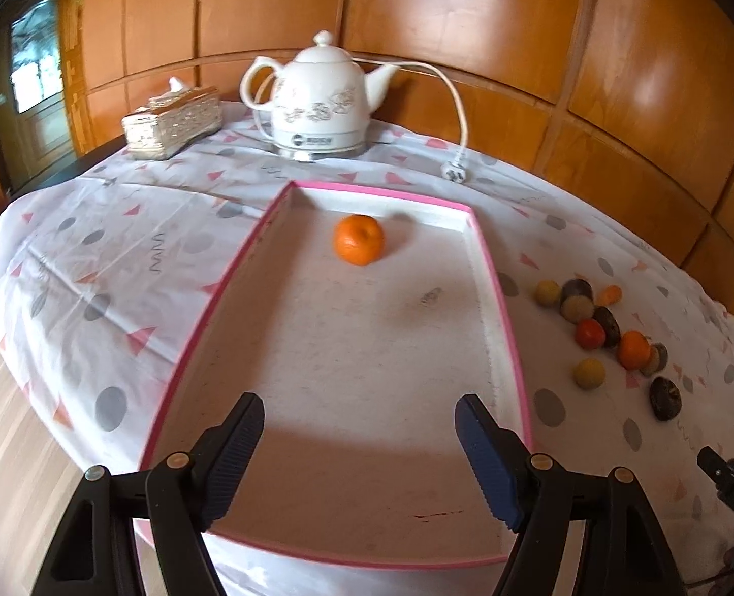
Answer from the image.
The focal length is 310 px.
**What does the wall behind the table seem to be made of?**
It seems to be made of glossy brown wood panels.

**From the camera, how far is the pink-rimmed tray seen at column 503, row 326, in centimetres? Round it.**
about 19 centimeters

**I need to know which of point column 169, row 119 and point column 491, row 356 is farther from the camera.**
point column 169, row 119

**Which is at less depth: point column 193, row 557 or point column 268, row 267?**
point column 193, row 557

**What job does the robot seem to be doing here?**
It seems to be moving fruit or similar small items into or out of the tray.

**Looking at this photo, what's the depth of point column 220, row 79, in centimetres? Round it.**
about 52 centimeters

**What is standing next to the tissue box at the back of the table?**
A white electric kettle

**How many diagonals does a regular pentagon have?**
A regular pentagon has five diagonals.

